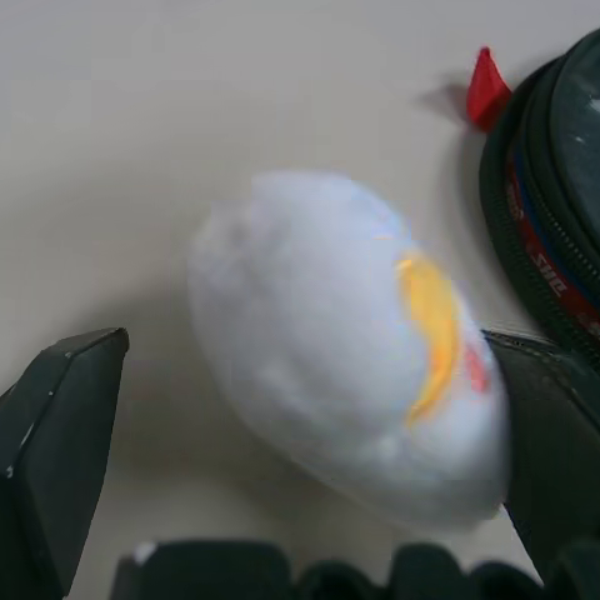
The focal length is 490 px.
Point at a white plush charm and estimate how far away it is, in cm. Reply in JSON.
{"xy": [338, 338], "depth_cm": 6.8}
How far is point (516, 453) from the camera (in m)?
0.078
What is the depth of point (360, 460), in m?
0.075
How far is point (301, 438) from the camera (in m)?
0.073
